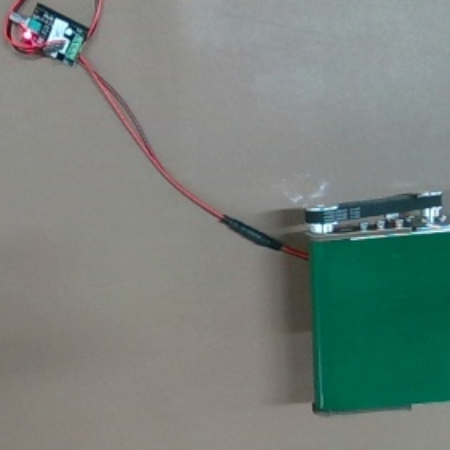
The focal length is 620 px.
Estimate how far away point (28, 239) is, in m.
0.570
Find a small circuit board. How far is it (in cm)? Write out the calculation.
Position in the image: (63, 37)
Edge pixels: (28, 22), (81, 48)
Size in the image = √((81 - 28)² + (48 - 22)²) = 59 px
Real size ≈ 5.0 cm
Distance from the camera = focal length × real size / size in the image = 620 × 5.0 / 59 = 52.5 cm
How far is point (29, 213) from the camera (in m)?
0.565
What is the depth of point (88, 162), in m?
0.555
